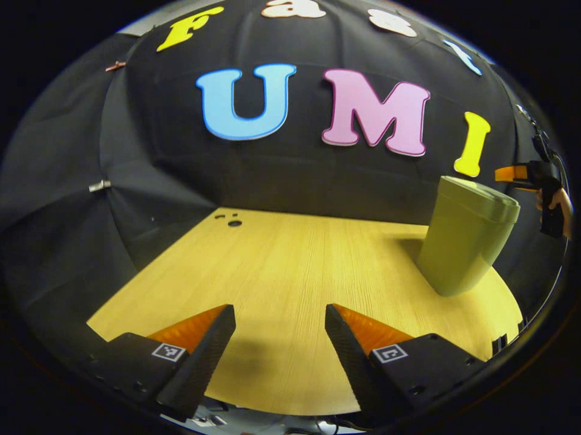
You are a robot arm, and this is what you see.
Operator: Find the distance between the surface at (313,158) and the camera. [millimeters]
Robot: roughly 592 millimeters
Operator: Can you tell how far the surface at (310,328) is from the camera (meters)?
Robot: roughly 0.297 meters
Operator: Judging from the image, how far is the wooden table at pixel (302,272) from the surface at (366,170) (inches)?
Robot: roughly 16.4 inches
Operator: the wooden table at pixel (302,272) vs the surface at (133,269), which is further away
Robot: the surface at (133,269)
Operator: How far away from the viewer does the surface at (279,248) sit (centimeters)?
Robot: roughly 54.6 centimeters
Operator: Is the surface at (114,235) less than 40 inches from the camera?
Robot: yes
